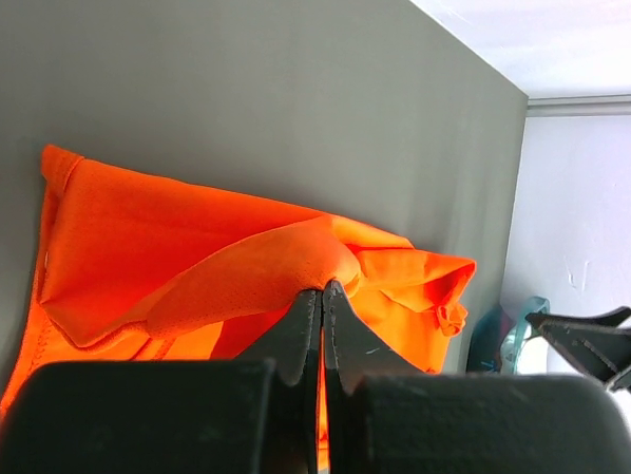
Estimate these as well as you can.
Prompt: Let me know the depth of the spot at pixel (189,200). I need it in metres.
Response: ~0.236 metres.

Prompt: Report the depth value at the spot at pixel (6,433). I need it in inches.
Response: ~1.2 inches.

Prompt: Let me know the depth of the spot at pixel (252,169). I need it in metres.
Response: ~0.284 metres.

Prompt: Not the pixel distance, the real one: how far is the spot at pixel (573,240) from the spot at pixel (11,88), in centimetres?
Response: ~89.8 centimetres.

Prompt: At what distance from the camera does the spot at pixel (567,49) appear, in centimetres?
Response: ~50.6 centimetres.

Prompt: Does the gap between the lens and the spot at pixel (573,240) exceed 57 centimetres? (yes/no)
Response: Yes.

